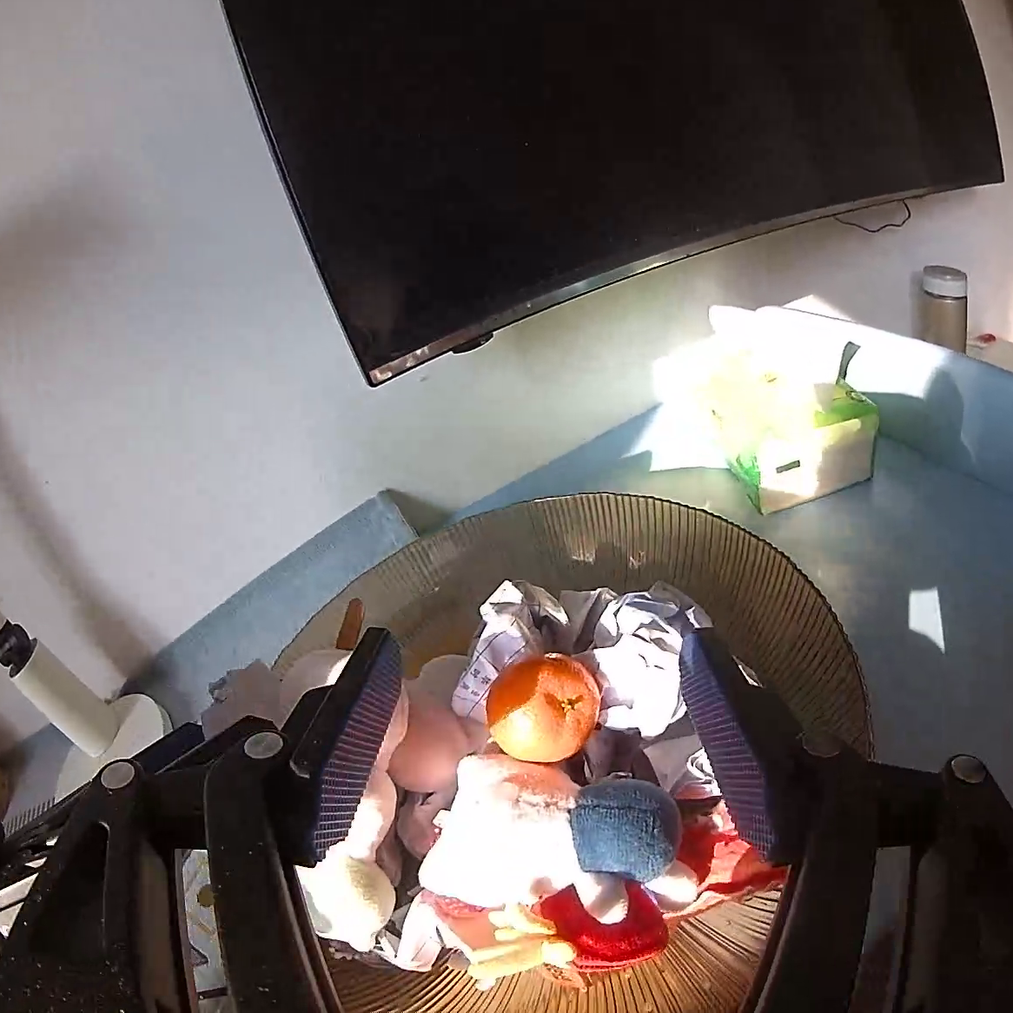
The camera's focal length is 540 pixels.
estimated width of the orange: 4.0 cm
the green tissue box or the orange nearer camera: the orange
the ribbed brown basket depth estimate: 25.6 cm
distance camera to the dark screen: 24.9 cm
